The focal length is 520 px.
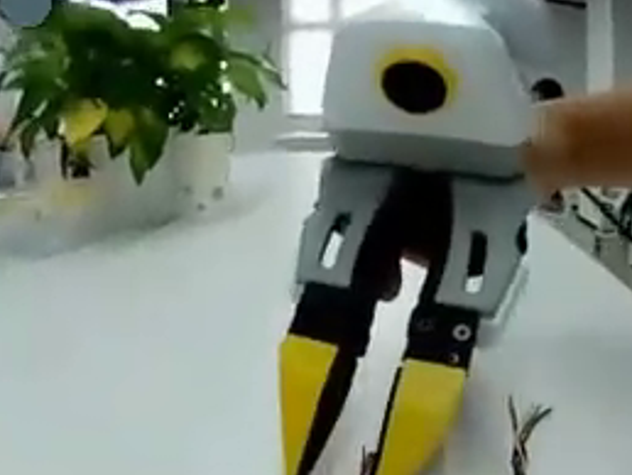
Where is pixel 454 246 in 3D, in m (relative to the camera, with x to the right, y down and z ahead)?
(0.051, 0.002, 0.188)

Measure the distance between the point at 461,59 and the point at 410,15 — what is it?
0.024 meters

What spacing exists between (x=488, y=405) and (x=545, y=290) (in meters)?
0.208

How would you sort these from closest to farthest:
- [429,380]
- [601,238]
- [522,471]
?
[429,380] → [522,471] → [601,238]

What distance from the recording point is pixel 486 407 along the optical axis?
236 mm

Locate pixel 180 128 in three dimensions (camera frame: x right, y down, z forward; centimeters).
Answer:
(-17.0, -14.4, 63.8)

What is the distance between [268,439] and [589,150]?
233 millimetres

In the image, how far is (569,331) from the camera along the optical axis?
0.328 m

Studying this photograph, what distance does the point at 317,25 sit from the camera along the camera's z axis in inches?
214.22

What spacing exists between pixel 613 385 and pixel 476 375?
8.5 centimetres

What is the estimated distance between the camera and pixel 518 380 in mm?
261

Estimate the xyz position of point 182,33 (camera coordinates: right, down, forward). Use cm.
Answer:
(-16.2, -26.3, 60.0)

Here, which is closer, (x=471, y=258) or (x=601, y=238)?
(x=471, y=258)

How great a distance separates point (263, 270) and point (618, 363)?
0.295 meters

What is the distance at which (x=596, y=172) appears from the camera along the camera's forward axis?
10.64 inches

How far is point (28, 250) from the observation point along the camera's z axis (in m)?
0.573

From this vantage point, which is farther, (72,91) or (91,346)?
(72,91)

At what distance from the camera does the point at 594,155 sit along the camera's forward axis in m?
0.266

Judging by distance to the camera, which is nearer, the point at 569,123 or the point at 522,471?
the point at 522,471

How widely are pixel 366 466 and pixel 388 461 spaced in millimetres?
44

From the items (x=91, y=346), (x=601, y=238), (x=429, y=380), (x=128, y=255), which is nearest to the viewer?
(x=429, y=380)

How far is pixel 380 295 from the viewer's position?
212 mm

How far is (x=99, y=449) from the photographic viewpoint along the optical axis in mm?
202
